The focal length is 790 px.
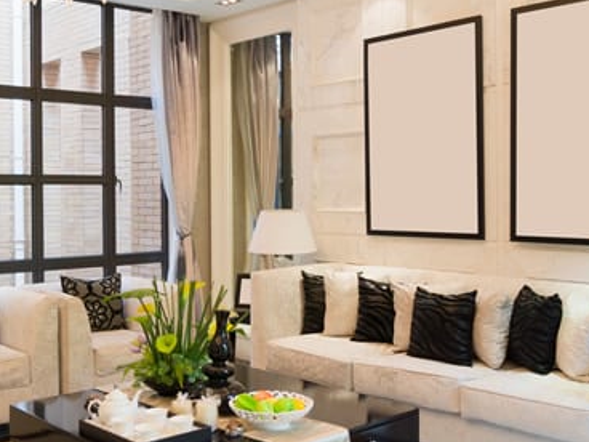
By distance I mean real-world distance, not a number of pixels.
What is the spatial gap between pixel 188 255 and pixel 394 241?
204cm

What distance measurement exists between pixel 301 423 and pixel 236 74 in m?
4.26

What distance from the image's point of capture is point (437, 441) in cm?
388

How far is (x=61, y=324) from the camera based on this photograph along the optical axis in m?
4.57

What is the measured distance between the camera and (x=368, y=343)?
461cm

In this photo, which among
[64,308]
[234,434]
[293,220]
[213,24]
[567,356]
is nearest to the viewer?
[234,434]

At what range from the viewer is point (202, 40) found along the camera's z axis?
264 inches

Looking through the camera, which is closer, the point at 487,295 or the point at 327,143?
the point at 487,295

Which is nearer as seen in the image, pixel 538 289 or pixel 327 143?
pixel 538 289

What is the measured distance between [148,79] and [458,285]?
3.30 m

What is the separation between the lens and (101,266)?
20.2 ft

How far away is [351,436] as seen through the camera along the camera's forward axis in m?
3.01

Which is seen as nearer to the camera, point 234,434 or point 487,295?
point 234,434

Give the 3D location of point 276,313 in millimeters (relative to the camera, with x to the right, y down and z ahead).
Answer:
(-118, 573, 4933)

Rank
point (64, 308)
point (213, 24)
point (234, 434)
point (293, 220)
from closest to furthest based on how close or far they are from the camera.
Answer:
point (234, 434) → point (64, 308) → point (293, 220) → point (213, 24)

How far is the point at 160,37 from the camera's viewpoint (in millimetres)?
6325

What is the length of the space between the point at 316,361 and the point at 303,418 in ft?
4.30

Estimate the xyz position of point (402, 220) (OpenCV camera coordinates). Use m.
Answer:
(0.69, -0.01, 5.08)

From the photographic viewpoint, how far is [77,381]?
4598 mm

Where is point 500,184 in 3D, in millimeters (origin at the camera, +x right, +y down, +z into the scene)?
(1185, -210, 4596)

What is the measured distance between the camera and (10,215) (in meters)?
5.62

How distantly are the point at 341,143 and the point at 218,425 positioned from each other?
114 inches

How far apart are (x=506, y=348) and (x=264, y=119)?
3098 mm
